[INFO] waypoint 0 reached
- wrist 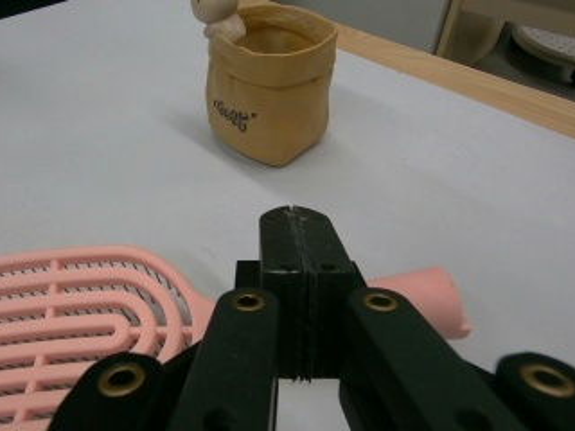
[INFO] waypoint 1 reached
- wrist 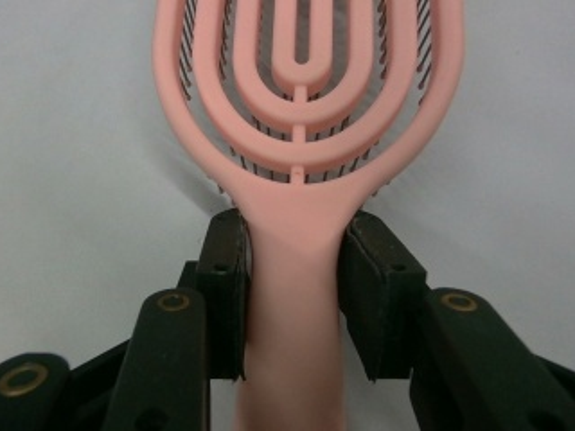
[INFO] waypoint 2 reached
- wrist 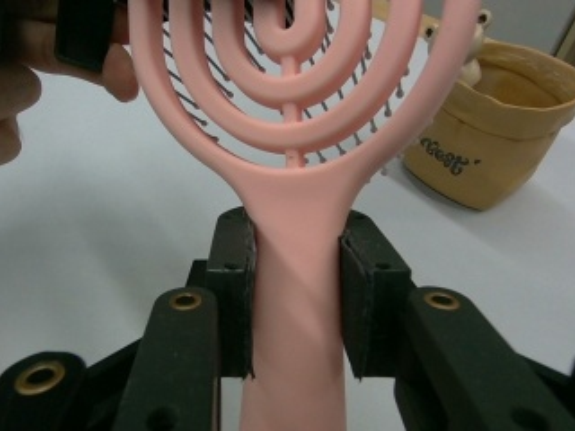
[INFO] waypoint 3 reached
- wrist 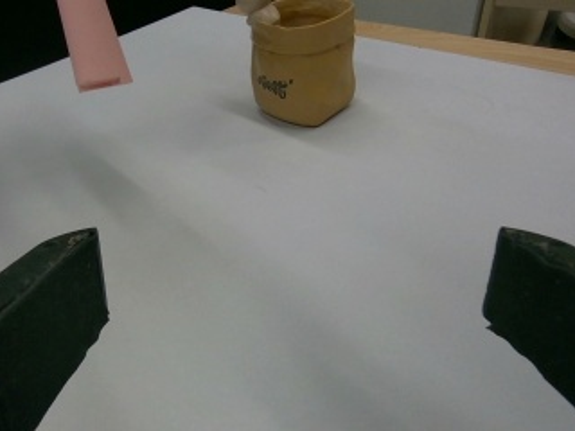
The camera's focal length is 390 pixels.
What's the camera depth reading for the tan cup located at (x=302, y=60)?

roughly 0.273 metres

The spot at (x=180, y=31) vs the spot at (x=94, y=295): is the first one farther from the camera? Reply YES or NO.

YES

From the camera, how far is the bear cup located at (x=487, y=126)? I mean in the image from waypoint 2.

roughly 0.218 metres

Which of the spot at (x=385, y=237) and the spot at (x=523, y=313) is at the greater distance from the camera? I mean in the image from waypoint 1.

the spot at (x=523, y=313)

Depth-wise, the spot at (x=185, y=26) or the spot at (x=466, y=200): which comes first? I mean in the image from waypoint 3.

the spot at (x=466, y=200)

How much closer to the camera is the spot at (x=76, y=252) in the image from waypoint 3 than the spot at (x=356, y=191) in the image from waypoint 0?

0.170 metres

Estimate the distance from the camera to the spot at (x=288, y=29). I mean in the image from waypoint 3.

roughly 0.260 metres

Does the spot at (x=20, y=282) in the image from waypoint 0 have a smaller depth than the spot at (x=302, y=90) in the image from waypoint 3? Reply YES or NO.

YES

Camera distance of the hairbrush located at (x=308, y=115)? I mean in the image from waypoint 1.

roughly 0.080 metres

